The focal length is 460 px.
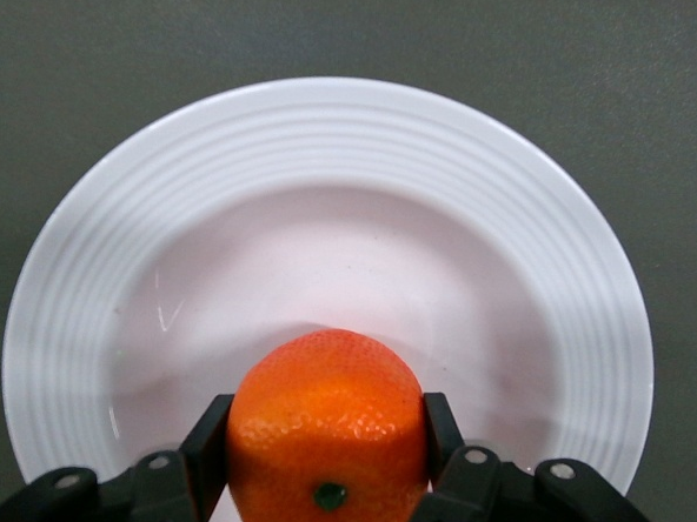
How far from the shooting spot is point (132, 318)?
160 mm

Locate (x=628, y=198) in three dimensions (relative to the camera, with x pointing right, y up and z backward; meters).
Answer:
(0.108, 0.024, -0.172)

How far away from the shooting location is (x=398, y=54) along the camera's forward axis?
16.3 centimetres

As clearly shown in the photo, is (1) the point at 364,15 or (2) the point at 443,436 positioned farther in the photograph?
(1) the point at 364,15

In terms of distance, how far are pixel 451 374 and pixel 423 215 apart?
66mm

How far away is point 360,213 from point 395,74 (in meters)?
0.05

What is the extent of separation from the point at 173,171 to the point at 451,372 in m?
0.12

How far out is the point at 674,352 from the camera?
0.607ft

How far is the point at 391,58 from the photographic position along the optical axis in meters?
0.16

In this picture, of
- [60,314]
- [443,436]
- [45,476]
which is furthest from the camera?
[60,314]

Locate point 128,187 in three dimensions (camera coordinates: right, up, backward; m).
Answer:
(-0.067, 0.023, -0.141)

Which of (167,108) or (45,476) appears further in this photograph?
(167,108)

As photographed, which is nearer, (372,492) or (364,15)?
(372,492)

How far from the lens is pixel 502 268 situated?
0.15 metres

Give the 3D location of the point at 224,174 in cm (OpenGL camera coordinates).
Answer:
(-3.8, 2.7, -14.2)

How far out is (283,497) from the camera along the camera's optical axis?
0.12m

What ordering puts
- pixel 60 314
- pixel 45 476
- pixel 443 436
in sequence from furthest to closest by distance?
pixel 60 314, pixel 443 436, pixel 45 476

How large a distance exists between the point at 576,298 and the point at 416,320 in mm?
57

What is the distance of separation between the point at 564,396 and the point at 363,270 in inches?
3.25

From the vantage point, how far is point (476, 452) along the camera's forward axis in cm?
11.3

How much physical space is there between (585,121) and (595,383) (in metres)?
0.10

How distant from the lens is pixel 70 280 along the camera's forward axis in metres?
0.15

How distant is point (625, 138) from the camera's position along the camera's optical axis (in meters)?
0.17
